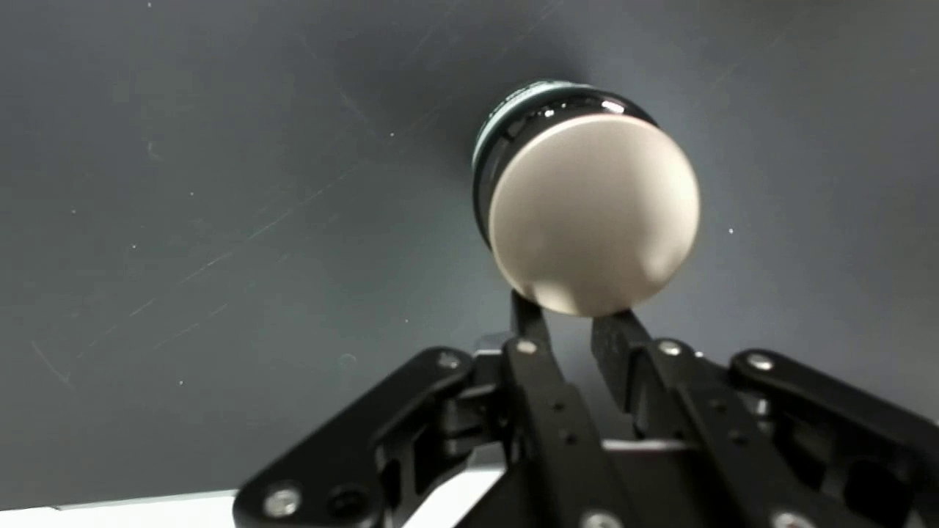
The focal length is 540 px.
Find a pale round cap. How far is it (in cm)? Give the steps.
Position in the image: (595, 210)
Endpoints: (491, 248), (696, 182)
Size in pixels = √((696 − 491)² + (248 − 182)²) = 215 px
Real size ≈ 5.7 cm
Distance from the camera = focal length × real size / size in pixels = 540 × 5.7 / 215 = 14.3 cm
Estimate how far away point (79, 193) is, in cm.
25.5
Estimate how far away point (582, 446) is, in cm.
8.6
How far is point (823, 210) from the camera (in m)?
0.257
